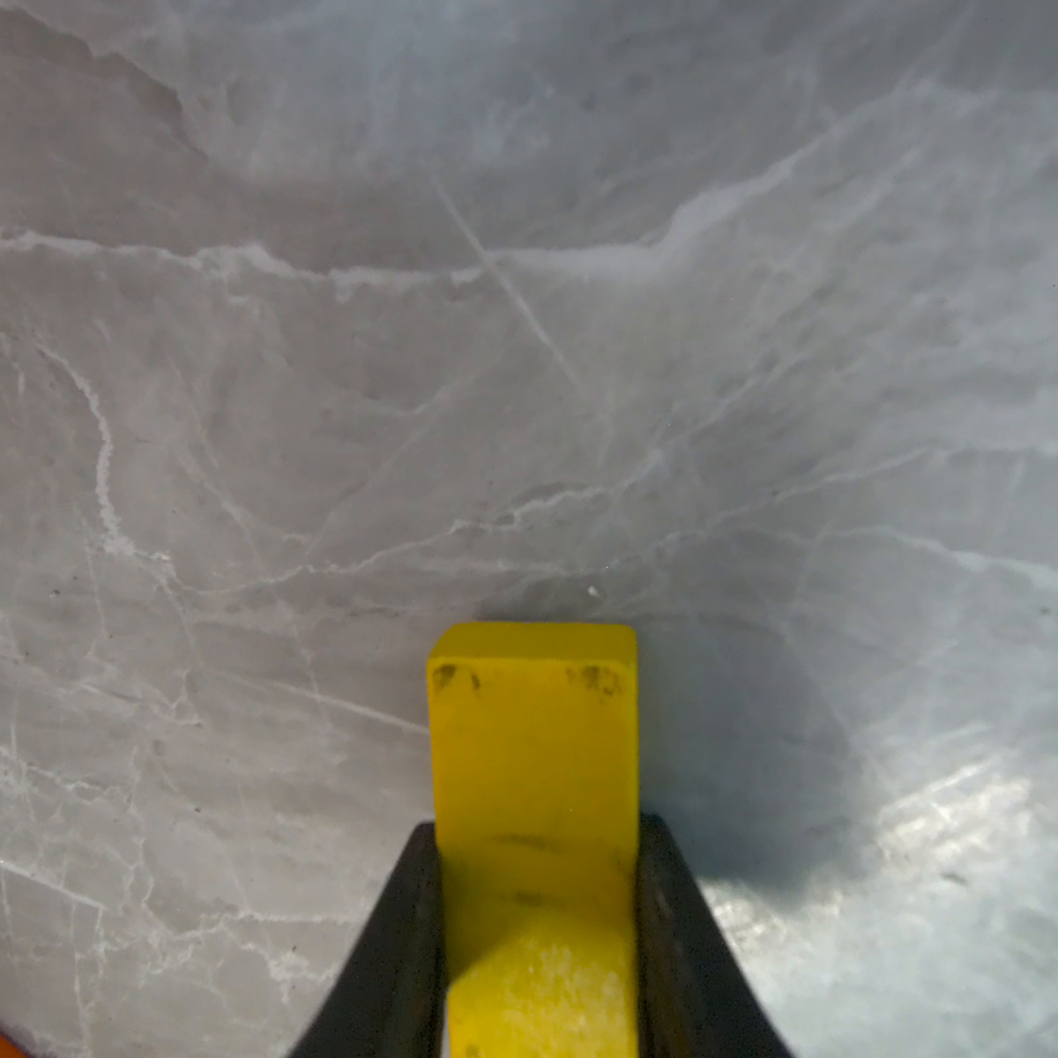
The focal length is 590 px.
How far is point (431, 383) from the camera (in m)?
0.096
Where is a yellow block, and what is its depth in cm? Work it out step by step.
Location: (531, 689)
Endpoints: (437, 842), (637, 839)
Apparent size = √((637 − 437)² + (842 − 839)²) = 200 px
Real size ≈ 2.9 cm
Depth = focal length × real size / apparent size = 590 × 2.9 / 200 = 8.6 cm
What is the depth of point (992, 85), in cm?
7.1
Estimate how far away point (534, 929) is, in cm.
8.6
